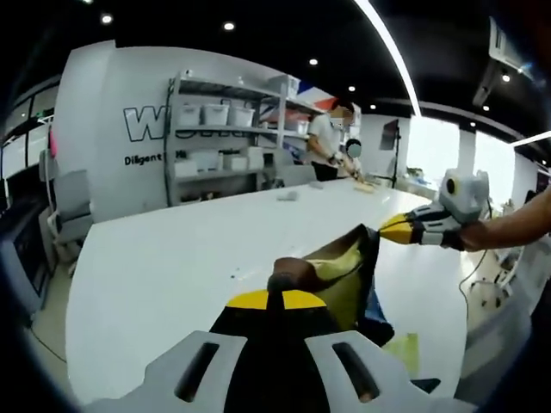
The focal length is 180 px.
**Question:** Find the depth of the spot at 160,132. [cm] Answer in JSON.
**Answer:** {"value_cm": 188.6}

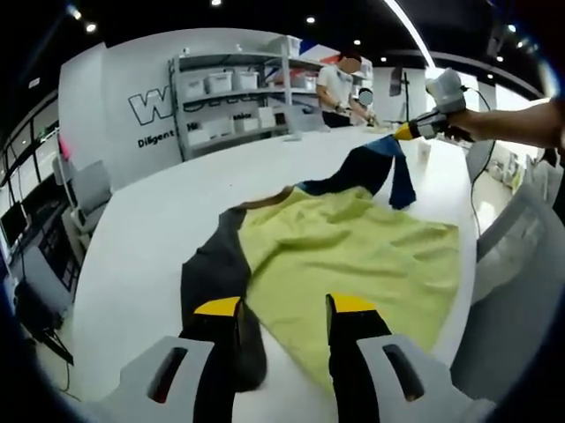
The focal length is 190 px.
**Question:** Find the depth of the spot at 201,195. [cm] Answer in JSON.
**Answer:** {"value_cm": 47.9}

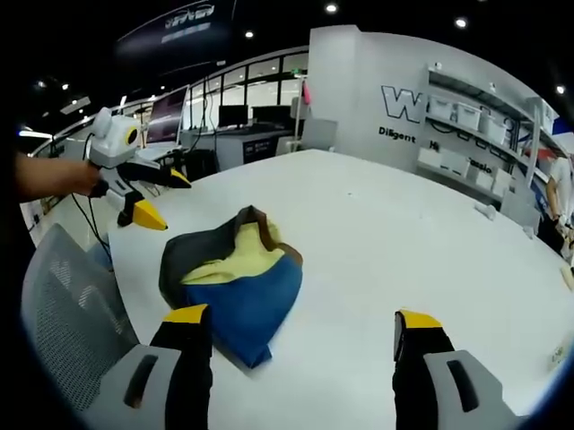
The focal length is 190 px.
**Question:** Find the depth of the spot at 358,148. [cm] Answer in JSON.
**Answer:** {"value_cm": 246.9}

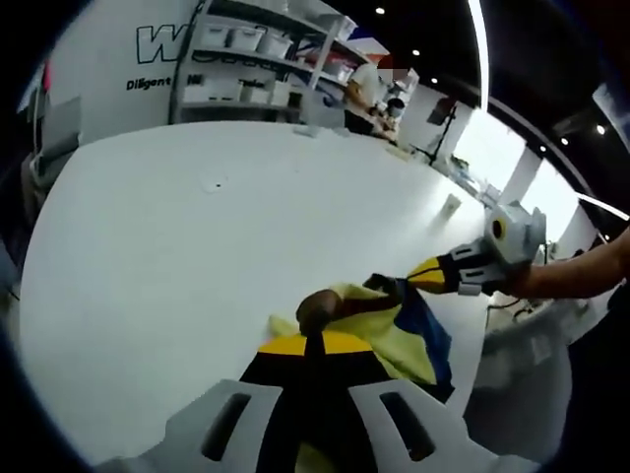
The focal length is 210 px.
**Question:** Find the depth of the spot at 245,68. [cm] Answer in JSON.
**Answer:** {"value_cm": 187.6}

